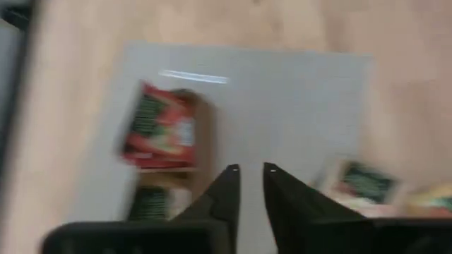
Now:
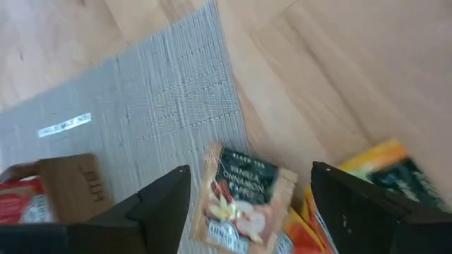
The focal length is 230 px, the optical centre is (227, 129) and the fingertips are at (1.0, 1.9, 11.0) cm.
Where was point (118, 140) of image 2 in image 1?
[240, 108]
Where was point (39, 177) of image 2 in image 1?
[189, 105]
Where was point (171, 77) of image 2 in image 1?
[310, 86]
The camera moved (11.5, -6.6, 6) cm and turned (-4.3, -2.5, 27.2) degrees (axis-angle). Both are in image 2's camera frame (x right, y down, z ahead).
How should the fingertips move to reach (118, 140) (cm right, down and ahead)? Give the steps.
In image 1: (240, 108)
Lens distortion: small
Corrected for the turn = (240, 108) rotated by (4.3, 2.5, -27.2) degrees = (235, 85)
Disparity in x = 235 - 118 = 117 px
Pixels from centre = 235 - 227 = 8 px
Depth = (focal length * move right - pixels from centre * move ahead) / disparity = (230 * 11.5 - 8 * 6) / 117 = (2645 - 48) / 117 = 2597 / 117 = 22.2 cm
Right of the camera = (x - centre x) * depth / focal length = (118 - 227) * 22.2 / 230 = -10.5 cm
Down from the camera = (y - centre y) * depth / focal length = (140 - 129) * 22.2 / 230 = 1.1 cm
From the fingertips = (right, down, depth) - fingertips = (-10.5, 1.1, 22.2) - (1.0, 1.9, 11.0) = (-11.5, -0.8, 11.2) cm
Would closing now pinch that exact spot? no
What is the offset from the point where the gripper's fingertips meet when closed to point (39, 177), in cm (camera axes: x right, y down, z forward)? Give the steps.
In image 1: (189, 105)
Lens distortion: small
Corrected for the turn = (189, 105) rotated by (4.3, 2.5, -27.2) degrees = (188, 106)
Disparity in x = 188 - 39 = 149 px
Pixels from centre = 188 - 227 = -39 px
Depth = (focal length * move right - pixels from centre * move ahead) / disparity = (230 * 11.5 - (-39) * 6) / 149 = (2645 - (-234)) / 149 = 2879 / 149 = 19.3 cm
Right of the camera: about -16.0 cm
Down from the camera: about 4.1 cm
From the fingertips = (right, down, depth) - fingertips = (-16.0, 4.1, 19.3) - (1.0, 1.9, 11.0) = (-17.0, 2.2, 8.3) cm
Would closing now pinch that exact spot? no
